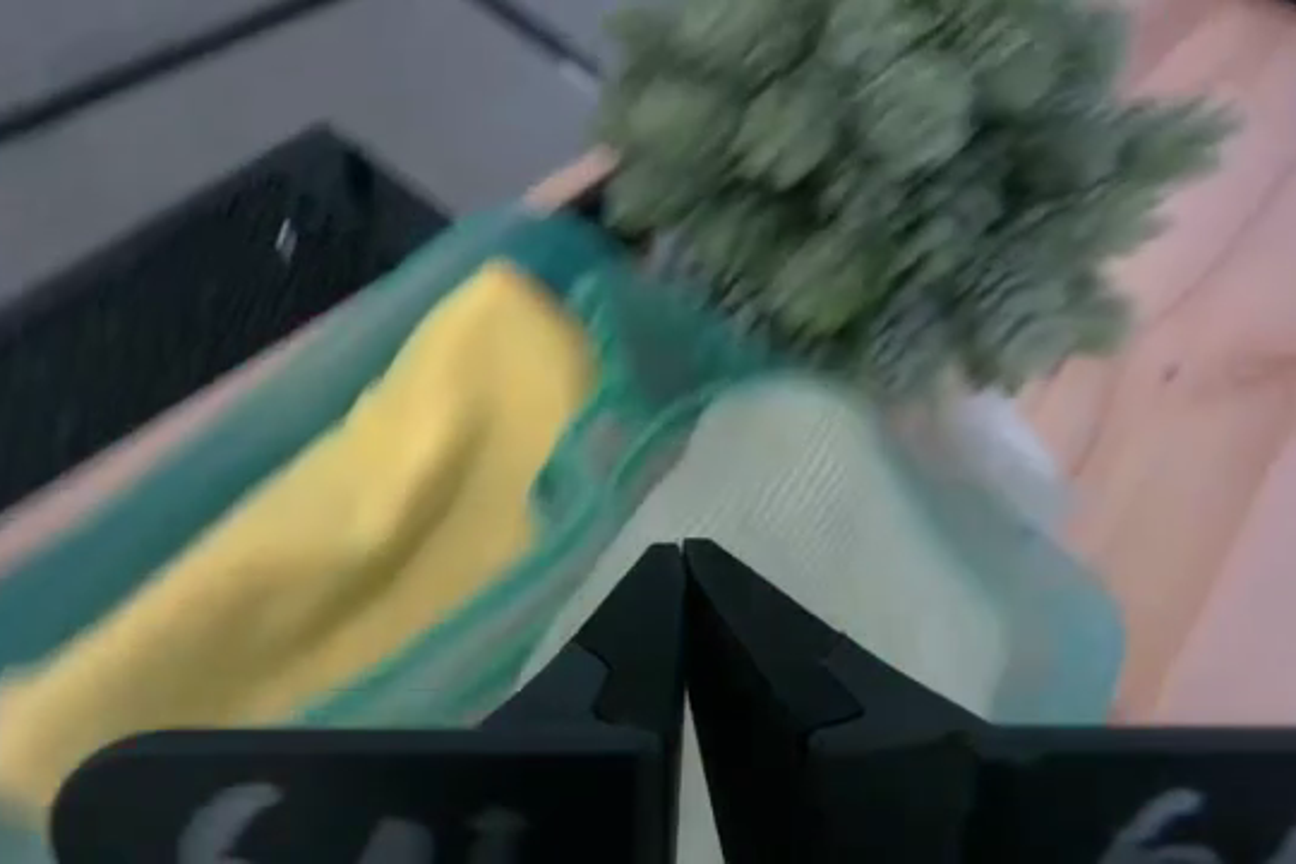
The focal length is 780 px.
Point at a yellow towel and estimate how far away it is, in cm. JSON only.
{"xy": [375, 531], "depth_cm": 17.3}
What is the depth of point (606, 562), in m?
0.158
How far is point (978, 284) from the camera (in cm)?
17.1
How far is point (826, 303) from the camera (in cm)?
17.5
